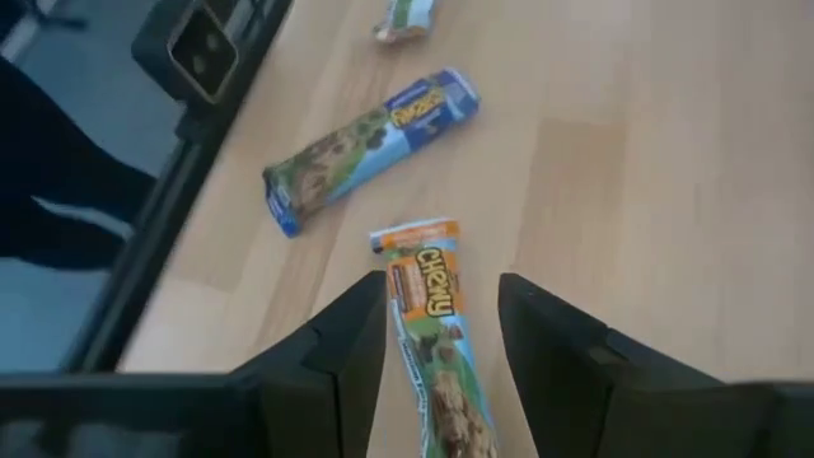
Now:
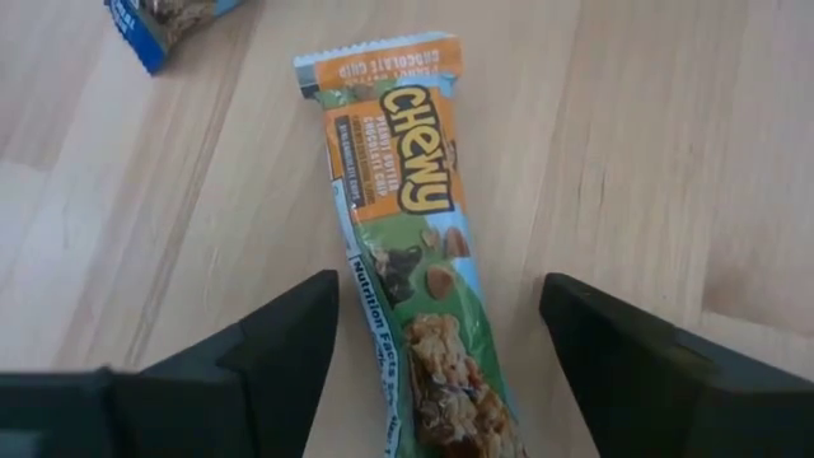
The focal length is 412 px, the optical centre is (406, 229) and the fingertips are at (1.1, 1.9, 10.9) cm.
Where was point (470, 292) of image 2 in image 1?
[463, 359]
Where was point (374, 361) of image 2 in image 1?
[414, 401]
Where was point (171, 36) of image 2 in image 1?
[302, 219]
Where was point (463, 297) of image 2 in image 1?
[459, 361]
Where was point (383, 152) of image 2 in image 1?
[417, 284]
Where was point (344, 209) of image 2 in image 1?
[397, 314]
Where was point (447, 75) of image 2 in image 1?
[452, 238]
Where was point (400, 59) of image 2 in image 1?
[425, 231]
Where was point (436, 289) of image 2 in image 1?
[446, 357]
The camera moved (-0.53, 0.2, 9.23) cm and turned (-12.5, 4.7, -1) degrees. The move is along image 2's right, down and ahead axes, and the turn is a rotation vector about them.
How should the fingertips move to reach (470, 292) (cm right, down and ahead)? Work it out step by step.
Same point in image 1: (463, 359)
Lens distortion: small
Without the rotation = (463, 359) rotated by (12.5, -4.7, 1) degrees = (426, 265)
Shift in x = 426 - 470 = -44 px
Pixels from centre = 426 - 406 = 20 px
Depth = (focal length * move right - pixels from centre * move ahead) / shift = (412 * (-0.53) - 20 * 9.23) / (-44) = (-218.36 - 184.6) / (-44) = -402.96 / (-44) = 9.2 cm
Right of the camera = (x - centre x) * depth / focal length = (470 - 406) * 9.2 / 412 = 1.4 cm
Down from the camera = (y - centre y) * depth / focal length = (292 - 229) * 9.2 / 412 = 1.4 cm
Offset = (right, down, depth) - fingertips = (1.4, 1.4, 9.2) - (1.1, 1.9, 10.9) = (0.3, -0.5, -1.7) cm
Would the fingertips close on that exact spot? maybe
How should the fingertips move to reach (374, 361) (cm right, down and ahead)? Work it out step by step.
Same point in image 1: (414, 401)
Lens distortion: small
Without the rotation = (414, 401) rotated by (12.5, -4.7, 1) degrees = (379, 303)
Shift in y = 303 - 361 = -58 px
Pixels from centre = 303 - 229 = 74 px
Depth = (focal length * move down - pixels from centre * move ahead) / shift = (412 * 0.2 - 74 * 9.23) / (-58) = (82.4 - 683.02) / (-58) = -600.62 / (-58) = 10.4 cm
Right of the camera = (x - centre x) * depth / focal length = (374 - 406) * 10.4 / 412 = -0.8 cm
Down from the camera = (y - centre y) * depth / focal length = (361 - 229) * 10.4 / 412 = 3.3 cm
Offset = (right, down, depth) - fingertips = (-0.8, 3.3, 10.4) - (1.1, 1.9, 10.9) = (-1.9, 1.4, -0.5) cm
Would the fingertips close on that exact spot? maybe
